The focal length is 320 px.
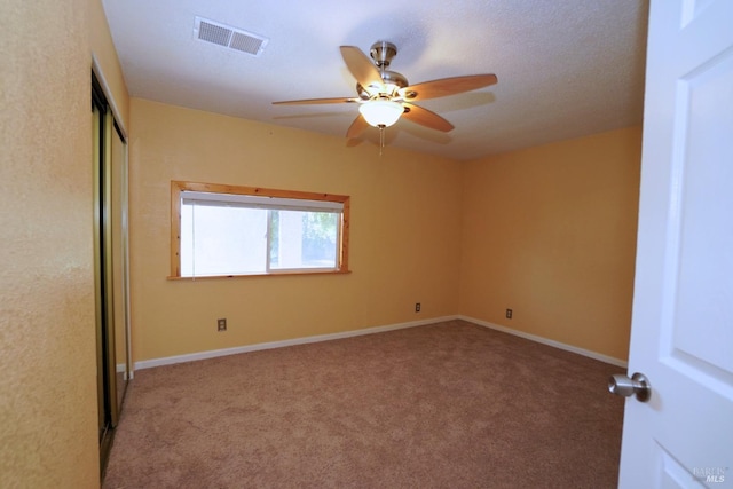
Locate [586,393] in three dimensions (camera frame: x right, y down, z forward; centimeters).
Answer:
(182, 123, 267)

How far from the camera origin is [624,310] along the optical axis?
3.24 meters

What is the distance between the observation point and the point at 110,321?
2.03 meters

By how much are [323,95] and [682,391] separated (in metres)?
2.75

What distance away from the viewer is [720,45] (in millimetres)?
585

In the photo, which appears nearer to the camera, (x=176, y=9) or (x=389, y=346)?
(x=176, y=9)

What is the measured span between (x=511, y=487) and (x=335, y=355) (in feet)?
6.55

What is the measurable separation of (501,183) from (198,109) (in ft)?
12.2

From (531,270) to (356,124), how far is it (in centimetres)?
302

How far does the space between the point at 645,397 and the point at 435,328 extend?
150 inches

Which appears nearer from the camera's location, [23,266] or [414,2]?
[23,266]

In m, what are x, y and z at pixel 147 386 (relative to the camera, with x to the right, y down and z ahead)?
(-1.77, 1.15, 2.61)

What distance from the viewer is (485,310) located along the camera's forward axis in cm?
462

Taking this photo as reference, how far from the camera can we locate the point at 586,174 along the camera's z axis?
3.53m

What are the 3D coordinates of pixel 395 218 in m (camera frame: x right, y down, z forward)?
(0.39, -0.35, 4.32)

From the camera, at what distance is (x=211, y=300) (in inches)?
127

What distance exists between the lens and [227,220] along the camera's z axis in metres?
3.28

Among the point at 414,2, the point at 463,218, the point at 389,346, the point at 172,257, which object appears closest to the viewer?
the point at 414,2

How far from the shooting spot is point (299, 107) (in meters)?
2.92

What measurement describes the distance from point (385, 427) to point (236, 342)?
1910 millimetres

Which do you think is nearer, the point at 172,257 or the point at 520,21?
the point at 520,21

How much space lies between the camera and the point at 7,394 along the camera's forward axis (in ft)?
2.17

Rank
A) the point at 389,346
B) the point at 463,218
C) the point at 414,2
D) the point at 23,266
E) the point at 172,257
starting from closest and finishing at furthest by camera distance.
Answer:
the point at 23,266 < the point at 414,2 < the point at 172,257 < the point at 389,346 < the point at 463,218
